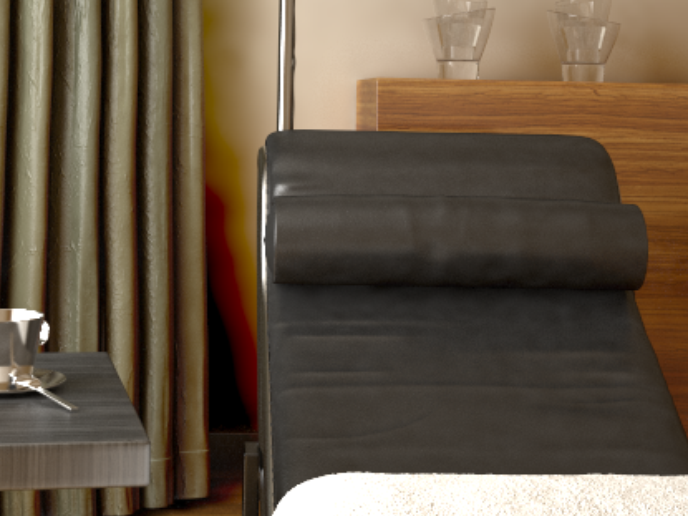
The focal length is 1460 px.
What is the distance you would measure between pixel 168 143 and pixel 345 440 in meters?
1.19

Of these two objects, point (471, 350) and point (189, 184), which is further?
point (189, 184)

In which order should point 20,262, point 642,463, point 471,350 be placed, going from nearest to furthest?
1. point 642,463
2. point 471,350
3. point 20,262

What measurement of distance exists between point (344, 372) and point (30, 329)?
0.59 meters

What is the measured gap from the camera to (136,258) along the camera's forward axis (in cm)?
299

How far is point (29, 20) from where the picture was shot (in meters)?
2.80

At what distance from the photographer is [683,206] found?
300cm

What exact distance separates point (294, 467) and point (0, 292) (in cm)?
113

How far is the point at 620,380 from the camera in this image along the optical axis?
214cm

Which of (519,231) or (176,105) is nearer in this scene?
(519,231)

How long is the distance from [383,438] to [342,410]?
0.07m

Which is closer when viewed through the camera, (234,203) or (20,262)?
(20,262)

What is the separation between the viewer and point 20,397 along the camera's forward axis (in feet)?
5.32

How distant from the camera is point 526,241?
219cm

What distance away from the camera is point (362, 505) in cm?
128

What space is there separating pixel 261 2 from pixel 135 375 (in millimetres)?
903

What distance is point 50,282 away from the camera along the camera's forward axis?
9.59 ft

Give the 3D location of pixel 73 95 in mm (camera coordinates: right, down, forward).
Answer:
(-538, -320, 2886)

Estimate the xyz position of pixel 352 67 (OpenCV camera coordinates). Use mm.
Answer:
(20, -436, 3349)

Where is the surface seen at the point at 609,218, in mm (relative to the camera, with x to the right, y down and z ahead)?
(395, -62, 2224)

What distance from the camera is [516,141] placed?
7.98 feet

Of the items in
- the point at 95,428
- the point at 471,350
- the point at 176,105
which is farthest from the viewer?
the point at 176,105

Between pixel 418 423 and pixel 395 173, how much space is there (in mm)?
466
